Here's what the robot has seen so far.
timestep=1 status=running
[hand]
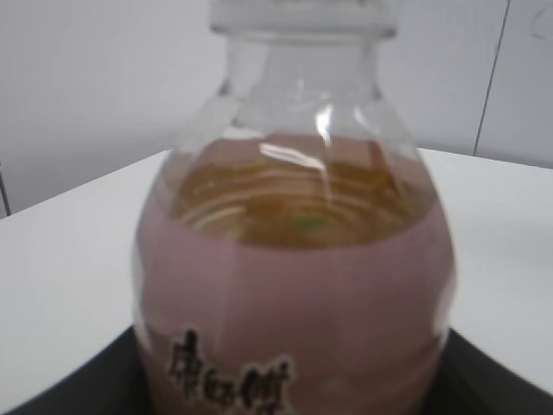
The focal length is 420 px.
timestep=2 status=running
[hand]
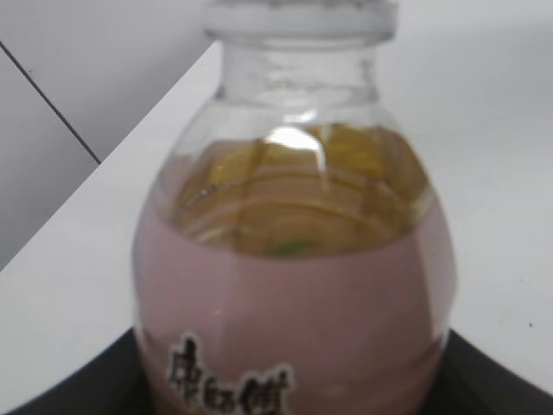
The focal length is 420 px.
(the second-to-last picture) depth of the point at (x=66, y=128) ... 51.3 centimetres
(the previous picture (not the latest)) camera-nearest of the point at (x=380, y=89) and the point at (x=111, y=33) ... the point at (x=111, y=33)
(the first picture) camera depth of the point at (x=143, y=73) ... 58.0 centimetres
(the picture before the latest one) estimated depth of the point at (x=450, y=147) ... 61.8 centimetres
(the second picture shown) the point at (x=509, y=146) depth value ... 27.4 centimetres
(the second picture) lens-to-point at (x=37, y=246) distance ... 38.0 centimetres
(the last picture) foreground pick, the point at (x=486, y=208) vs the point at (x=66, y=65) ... the point at (x=486, y=208)
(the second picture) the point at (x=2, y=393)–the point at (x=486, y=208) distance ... 32.3 centimetres
